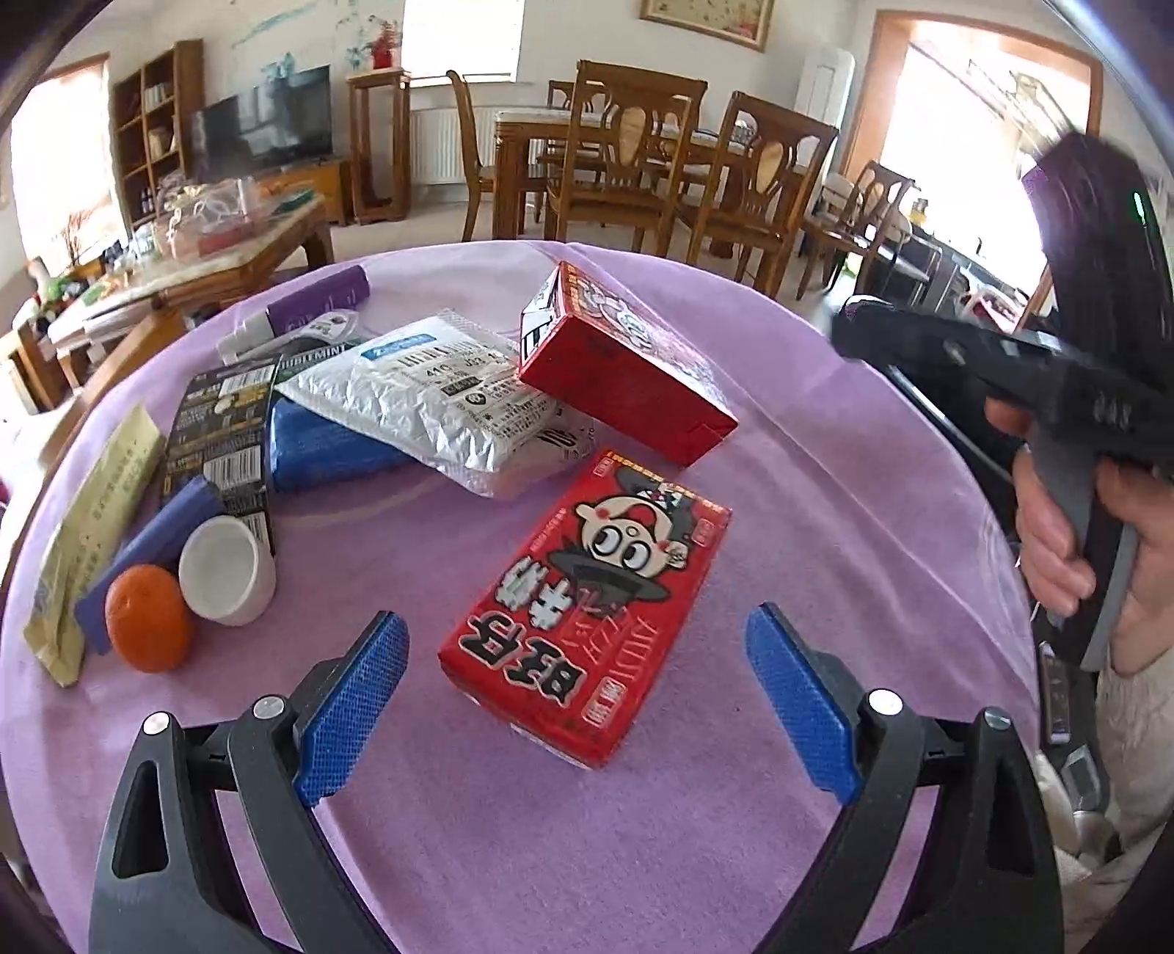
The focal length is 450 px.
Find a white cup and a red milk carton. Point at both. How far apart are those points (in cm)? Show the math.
White cup: at (226, 571), depth ≈ 12.3 cm
Red milk carton: at (564, 647), depth ≈ 10.4 cm
Offset across the image ≈ 12.0 cm
Depth offset = 12.3 - 10.4 = 1.9 cm
Straight-line distance = √(offset across the image² + depth offset²) = √(12.0² + 1.9²) = 12.1 cm
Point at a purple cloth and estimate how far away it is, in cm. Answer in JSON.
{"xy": [470, 839], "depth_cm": 9.2}
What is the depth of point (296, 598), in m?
0.131
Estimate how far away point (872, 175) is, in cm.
193.6
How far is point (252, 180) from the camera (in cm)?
118.8
